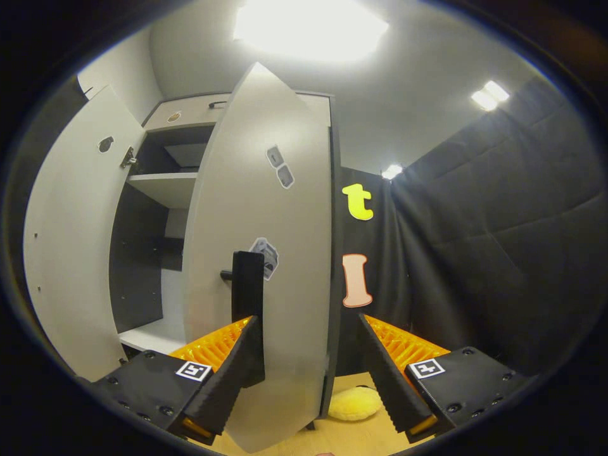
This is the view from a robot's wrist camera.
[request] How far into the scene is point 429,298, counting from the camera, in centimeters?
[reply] 81.9 centimeters
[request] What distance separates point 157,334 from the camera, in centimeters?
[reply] 38.4 centimeters
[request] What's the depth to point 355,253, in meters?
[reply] 0.997 meters
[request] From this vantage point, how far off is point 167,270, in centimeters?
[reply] 56.1 centimeters
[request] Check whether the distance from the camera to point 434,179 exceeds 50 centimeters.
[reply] yes
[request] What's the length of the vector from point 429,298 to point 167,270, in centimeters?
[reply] 114.5 centimeters
